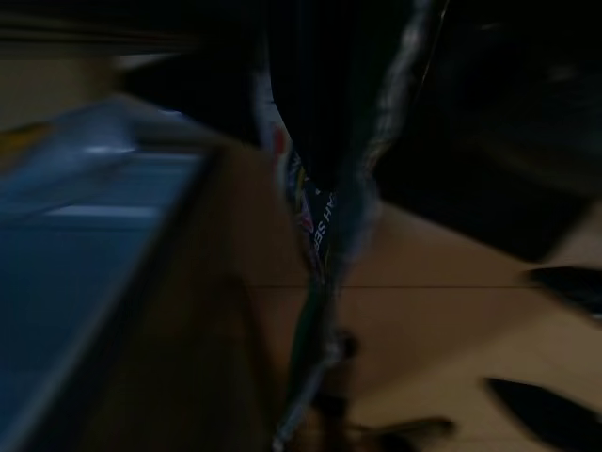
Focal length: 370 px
How far from the camera would you say the spot at <263, 280> is in cm?
Answer: Approximately 83.3 centimeters.
What's the distance to the spot at <263, 278> from the camera position in cm?
Answer: About 83.1 centimeters.
please estimate depth for the spot at <565, 233>
(Unit: cm)
Answer: Depth: 82.2 centimeters.
From the spot at <263, 280>, how far is the spot at <263, 278> in cm?
Answer: Somewhere around 0.5 centimeters.
